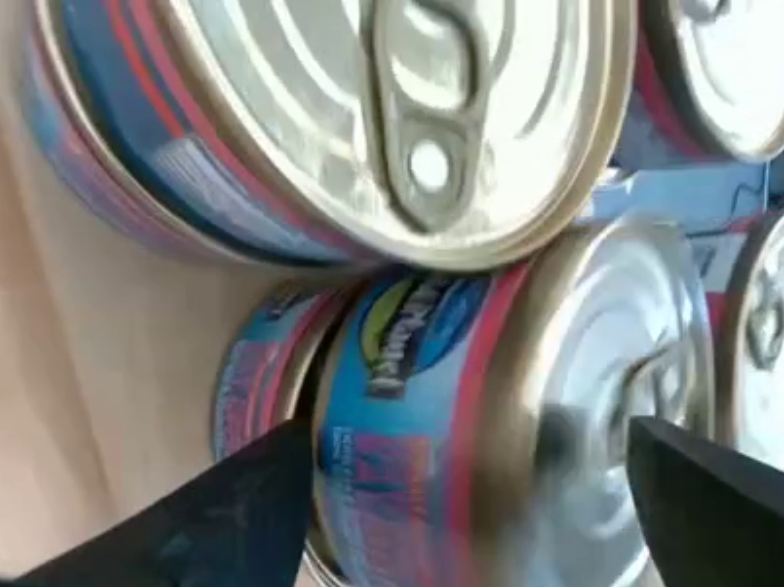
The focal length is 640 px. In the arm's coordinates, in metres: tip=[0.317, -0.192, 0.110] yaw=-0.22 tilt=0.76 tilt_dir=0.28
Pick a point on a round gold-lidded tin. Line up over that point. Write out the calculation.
Round gold-lidded tin: pixel (502, 467)
Going straight down, the gripper lands at: (462, 455)
Offset right in the image ≈ -0.005 m (measured in the arm's xy plane; from this camera angle, the point appears right of the landing spot)
Offset up in the image ≈ 0.001 m
Image right, in the arm's axes = (cos(yaw), sin(yaw)) = (cos(-0.22), sin(-0.22)) = (0.976, -0.218)
Image up, in the arm's axes = (-sin(yaw), cos(yaw)) = (0.218, 0.976)
Move = offset right · image right + offset up · image up = -0.005 · (0.976, -0.218) + 0.001 · (0.218, 0.976) = (-0.005, 0.002) m
Goal = tip + move = (0.317, -0.192) + (-0.005, 0.002) = (0.312, -0.190) m
Distance to move = √((-0.005)² + 0.002²) = 0.005 m
Lined up before the move (within 0.02 m)? 0.005 < 0.02, so yes
